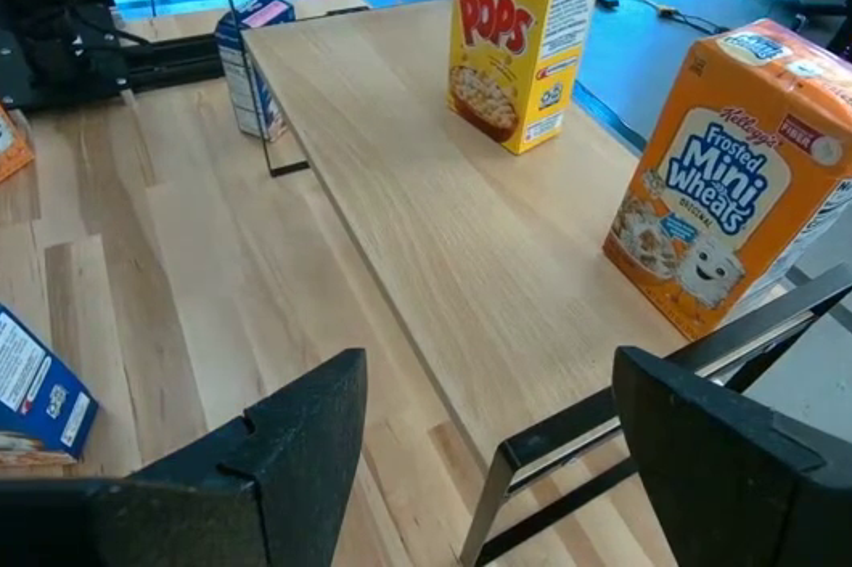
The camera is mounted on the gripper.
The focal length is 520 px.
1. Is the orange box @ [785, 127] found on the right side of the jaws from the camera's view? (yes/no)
Yes.
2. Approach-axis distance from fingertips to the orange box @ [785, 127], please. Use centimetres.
9.3 centimetres.
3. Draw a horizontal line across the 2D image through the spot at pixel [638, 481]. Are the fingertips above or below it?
Above.
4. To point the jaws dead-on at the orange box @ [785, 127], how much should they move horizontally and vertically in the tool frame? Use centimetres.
10.8 centimetres to the right / 4.2 centimetres up.
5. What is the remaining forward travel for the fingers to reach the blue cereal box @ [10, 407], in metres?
0.137 metres.
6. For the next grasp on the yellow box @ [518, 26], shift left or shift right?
Right.
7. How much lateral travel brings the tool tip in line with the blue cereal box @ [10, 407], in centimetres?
24.4 centimetres to the left.
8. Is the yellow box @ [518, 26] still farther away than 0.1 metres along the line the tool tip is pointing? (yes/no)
Yes.
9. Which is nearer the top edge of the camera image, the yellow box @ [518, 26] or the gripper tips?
The yellow box @ [518, 26].
